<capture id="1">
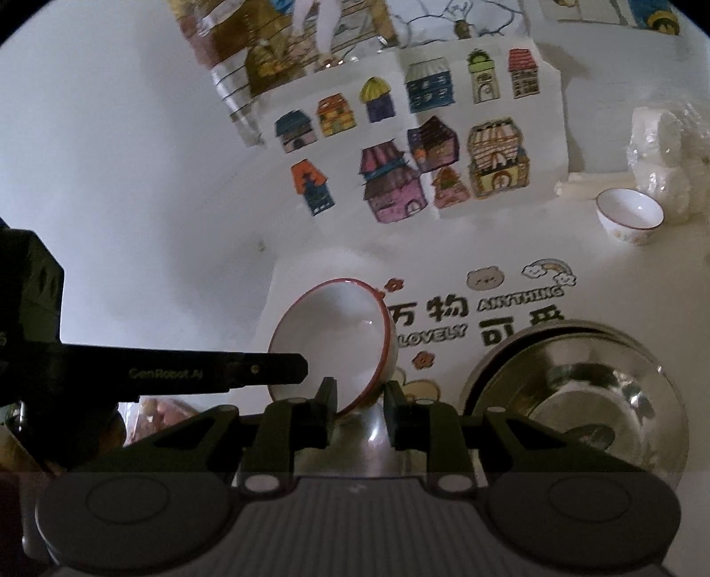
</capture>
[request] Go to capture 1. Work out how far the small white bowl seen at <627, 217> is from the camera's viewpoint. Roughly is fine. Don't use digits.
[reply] twenty-eight centimetres
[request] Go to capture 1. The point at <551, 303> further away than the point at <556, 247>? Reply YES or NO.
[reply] NO
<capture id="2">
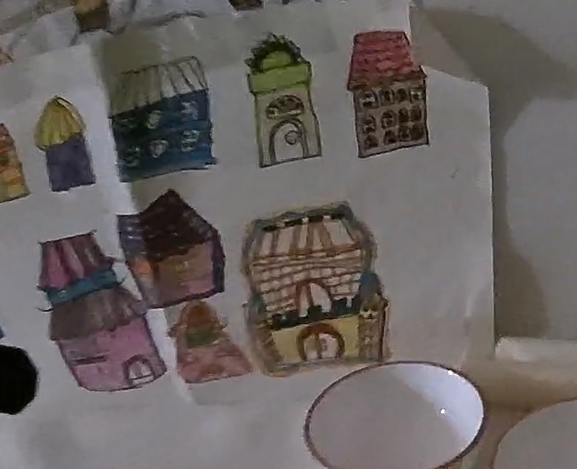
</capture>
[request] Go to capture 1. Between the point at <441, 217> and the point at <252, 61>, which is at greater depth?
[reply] the point at <441, 217>
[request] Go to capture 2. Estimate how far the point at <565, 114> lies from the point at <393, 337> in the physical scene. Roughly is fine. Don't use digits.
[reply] fifteen centimetres
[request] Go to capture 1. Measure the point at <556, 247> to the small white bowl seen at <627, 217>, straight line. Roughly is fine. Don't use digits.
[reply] eleven centimetres
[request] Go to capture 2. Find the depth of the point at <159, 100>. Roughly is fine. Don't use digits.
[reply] thirty-three centimetres
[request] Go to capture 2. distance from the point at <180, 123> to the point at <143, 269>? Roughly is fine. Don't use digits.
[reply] nine centimetres
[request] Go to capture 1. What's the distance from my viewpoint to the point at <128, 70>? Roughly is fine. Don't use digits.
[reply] twenty-seven centimetres
